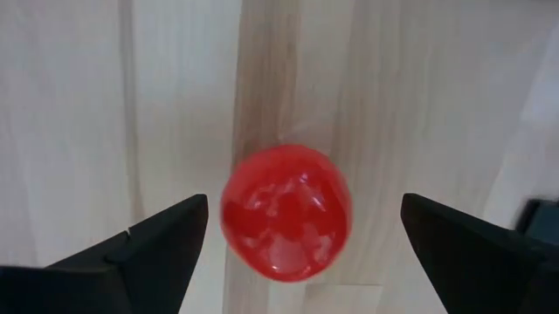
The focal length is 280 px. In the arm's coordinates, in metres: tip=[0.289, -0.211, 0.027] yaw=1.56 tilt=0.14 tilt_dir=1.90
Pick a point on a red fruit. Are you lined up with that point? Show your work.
Red fruit: at (286, 214)
Where the gripper would land: (307, 208)
Error right in the image ≈ -0.011 m
Error up in the image ≈ 0.006 m, after correcting for the viewing angle (in raw pixels, the point is below the landing spot)
Image right, in the arm's axes = (cos(yaw), sin(yaw)) = (cos(1.56), sin(1.56)) = (0.011, 1.000)
Image up, in the arm's axes = (-sin(yaw), cos(yaw)) = (-1.000, 0.011)
Move = error right × image right + error up × image up = -0.011 × (0.011, 1.000) + 0.006 × (-1.000, 0.011) = (-0.006, -0.011) m
Target = tip + move = (0.289, -0.211) + (-0.006, -0.011) = (0.283, -0.222) m
Distance to move = √((-0.006)² + (-0.011)²) = 0.013 m
Lined up (within 0.02 m)? 0.013 < 0.02, so yes
